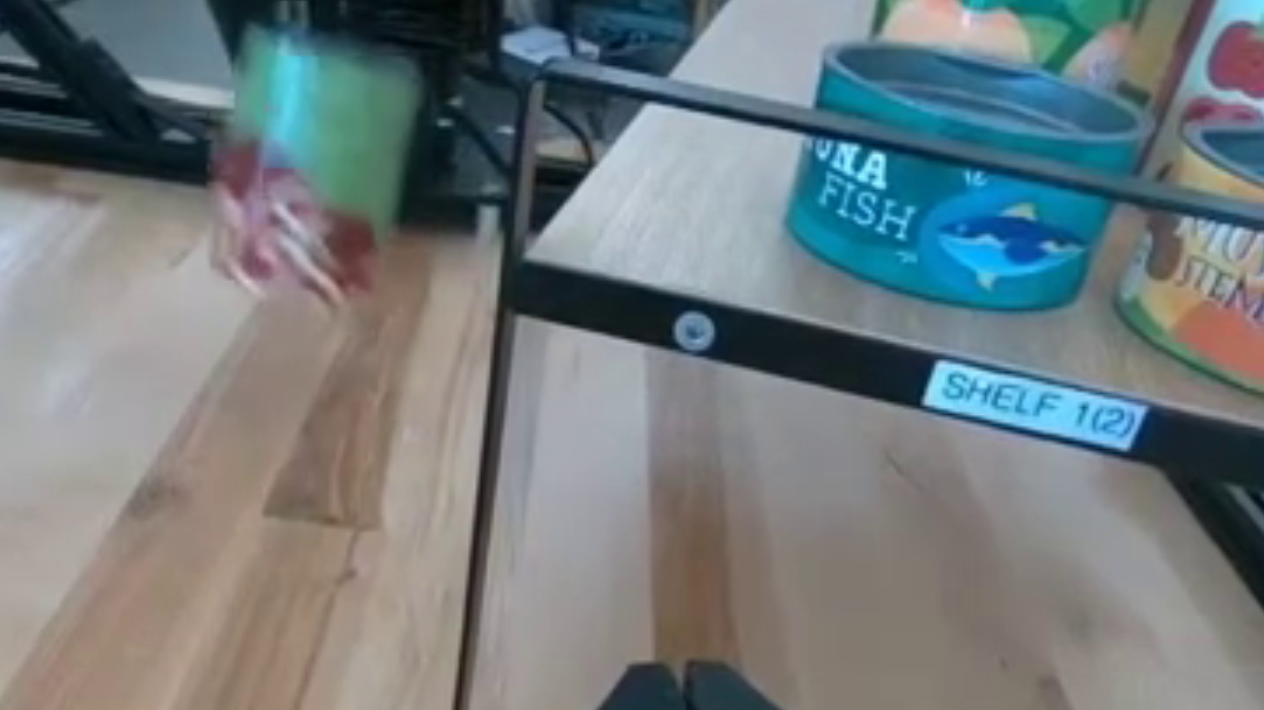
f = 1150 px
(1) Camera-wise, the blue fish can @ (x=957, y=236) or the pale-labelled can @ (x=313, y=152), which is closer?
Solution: the blue fish can
